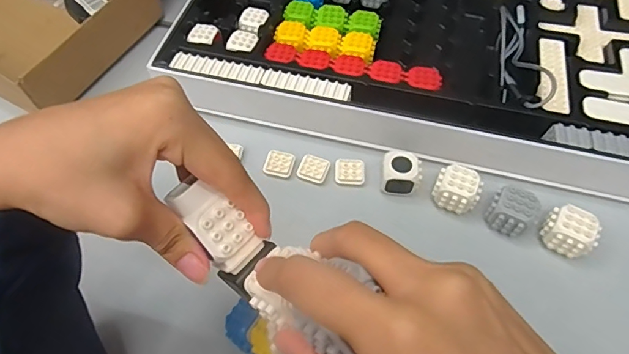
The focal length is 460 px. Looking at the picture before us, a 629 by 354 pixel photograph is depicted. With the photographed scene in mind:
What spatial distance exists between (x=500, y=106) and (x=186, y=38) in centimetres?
32.7

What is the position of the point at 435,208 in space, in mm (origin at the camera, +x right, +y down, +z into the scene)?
(110, 28, 436)

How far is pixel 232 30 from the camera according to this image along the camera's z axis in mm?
492

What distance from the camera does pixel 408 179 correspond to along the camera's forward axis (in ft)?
1.38

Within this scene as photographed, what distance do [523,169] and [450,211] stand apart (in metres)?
0.07

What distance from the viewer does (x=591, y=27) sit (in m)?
0.51

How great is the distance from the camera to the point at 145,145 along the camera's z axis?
194mm

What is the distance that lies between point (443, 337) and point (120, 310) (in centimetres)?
31.7

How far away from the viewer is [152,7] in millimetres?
532

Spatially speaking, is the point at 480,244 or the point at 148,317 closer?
the point at 148,317

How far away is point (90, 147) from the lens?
0.620 ft

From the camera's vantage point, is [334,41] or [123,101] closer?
[123,101]

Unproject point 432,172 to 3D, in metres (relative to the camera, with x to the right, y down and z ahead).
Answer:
(0.109, -0.005, 0.438)

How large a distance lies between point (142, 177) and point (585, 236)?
1.155ft

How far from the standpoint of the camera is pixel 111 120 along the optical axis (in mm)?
191

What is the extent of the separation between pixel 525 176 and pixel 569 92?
0.305ft

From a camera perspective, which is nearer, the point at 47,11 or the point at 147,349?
the point at 147,349

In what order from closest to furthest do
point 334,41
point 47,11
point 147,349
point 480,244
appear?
point 147,349, point 480,244, point 334,41, point 47,11

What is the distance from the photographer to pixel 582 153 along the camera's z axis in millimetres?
407

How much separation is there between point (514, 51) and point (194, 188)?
1.364ft

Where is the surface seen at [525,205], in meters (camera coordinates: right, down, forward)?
(0.175, 0.023, 0.405)

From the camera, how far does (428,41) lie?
534 millimetres

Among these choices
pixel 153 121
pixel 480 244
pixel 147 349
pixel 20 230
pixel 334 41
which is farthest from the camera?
pixel 334 41
